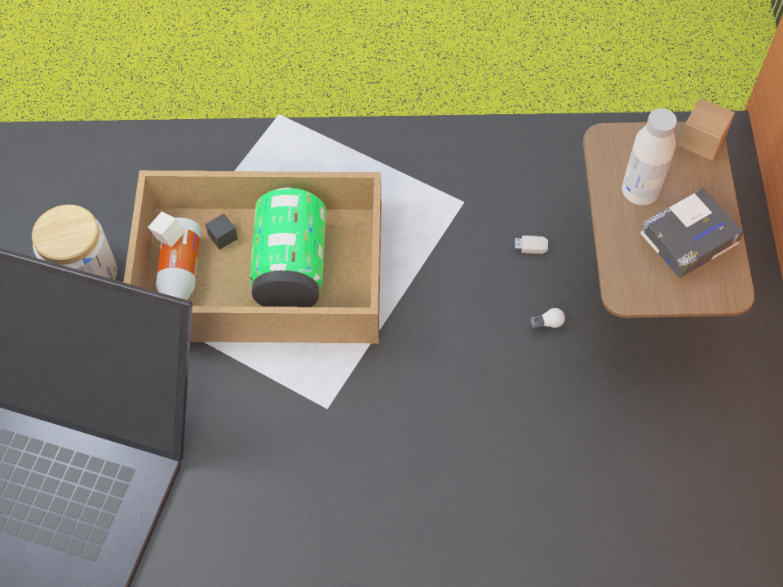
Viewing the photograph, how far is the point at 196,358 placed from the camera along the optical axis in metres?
1.442

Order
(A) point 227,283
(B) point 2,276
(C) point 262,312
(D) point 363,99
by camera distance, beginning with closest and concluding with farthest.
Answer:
(B) point 2,276, (C) point 262,312, (A) point 227,283, (D) point 363,99

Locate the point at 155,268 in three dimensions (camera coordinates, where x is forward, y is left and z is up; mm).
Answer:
(1500, 296, 31)

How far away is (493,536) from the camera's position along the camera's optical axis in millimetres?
1331

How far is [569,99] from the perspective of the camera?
8.465 feet

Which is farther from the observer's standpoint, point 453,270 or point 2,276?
point 453,270

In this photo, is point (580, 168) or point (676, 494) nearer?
point (676, 494)

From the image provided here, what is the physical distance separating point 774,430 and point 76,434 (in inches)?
31.87

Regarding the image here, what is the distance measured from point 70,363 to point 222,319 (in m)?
0.180

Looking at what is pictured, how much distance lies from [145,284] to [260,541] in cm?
36.6

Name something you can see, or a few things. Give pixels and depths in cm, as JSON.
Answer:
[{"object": "box", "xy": [692, 232], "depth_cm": 134.0}, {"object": "plug", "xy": [532, 244], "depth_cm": 150.4}]

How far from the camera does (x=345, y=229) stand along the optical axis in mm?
1527

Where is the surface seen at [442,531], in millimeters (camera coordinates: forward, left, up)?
(1335, -57, -265)

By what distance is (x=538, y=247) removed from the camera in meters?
1.502

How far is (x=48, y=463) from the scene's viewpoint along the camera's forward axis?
4.472 feet

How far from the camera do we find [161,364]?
1.298m

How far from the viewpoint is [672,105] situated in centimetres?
257.0

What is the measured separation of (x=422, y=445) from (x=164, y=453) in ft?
0.972
